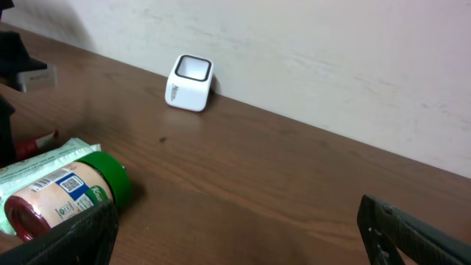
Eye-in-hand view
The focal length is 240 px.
How far is the jar at <90, 180> from my fingertips? Roughly is fine.
=> about 183 millimeters
